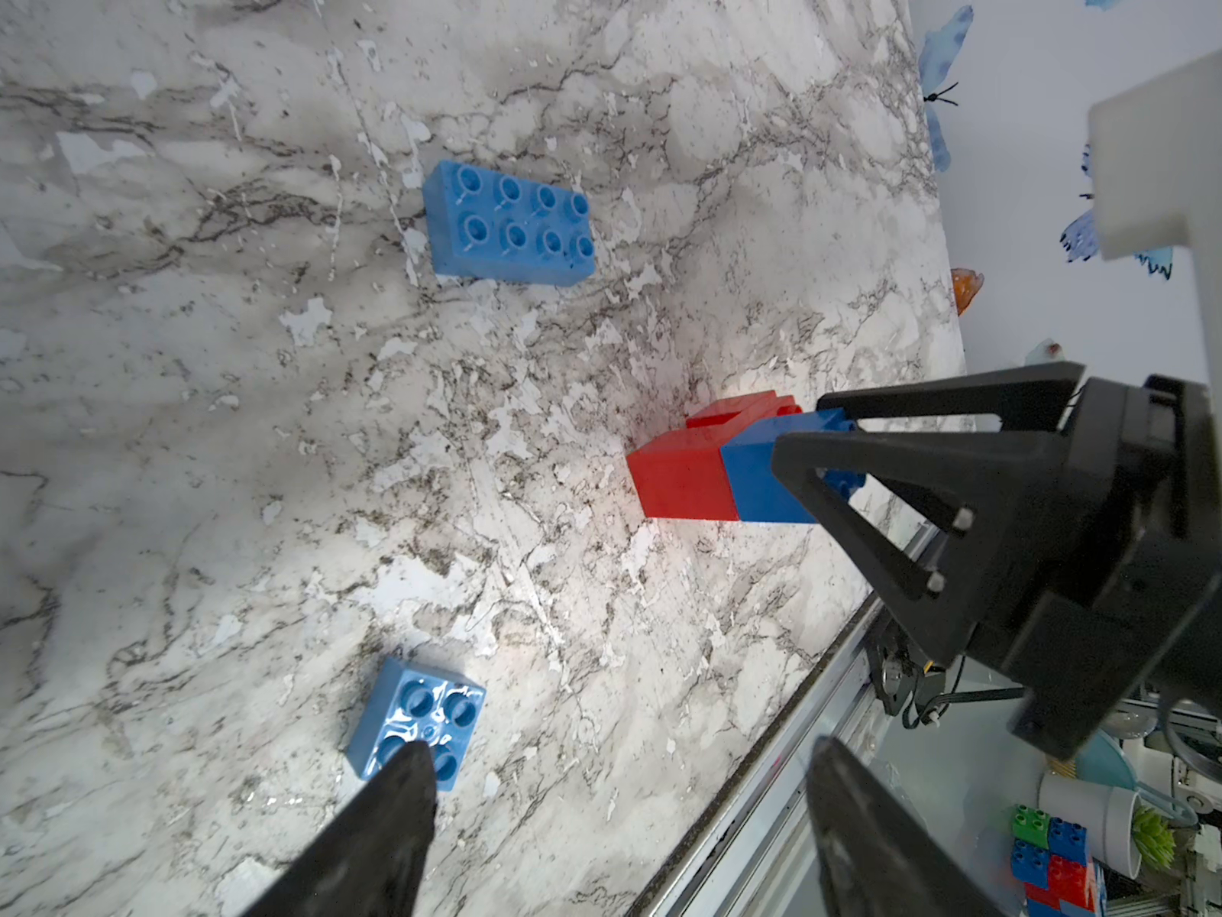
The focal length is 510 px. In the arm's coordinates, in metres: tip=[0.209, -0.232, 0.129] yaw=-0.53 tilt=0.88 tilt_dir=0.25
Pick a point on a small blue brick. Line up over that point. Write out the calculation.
Small blue brick: pixel (421, 716)
Going straight down, the gripper lands at: (399, 646)
Error right in the picture ≈ 0.000 m
Error up in the picture ≈ -0.016 m
Picture right, in the arm's axes = (cos(yaw), sin(yaw)) = (cos(-0.53), sin(-0.53)) = (0.863, -0.506)
Picture up, in the arm's axes = (-sin(yaw), cos(yaw)) = (0.506, 0.863)
Move = error right * picture right + error up * picture up = 0.000 * (0.863, -0.506) + (-0.016) * (0.506, 0.863) = (-0.008, -0.014) m
Goal = tip + move = (0.209, -0.232) + (-0.008, -0.014) = (0.201, -0.246) m
Length of the move = sqrt((-0.008)^2 + (-0.014)^2) = 0.016 m
Lined up before moving (within 0.02 m)? 0.016 < 0.02, so yes
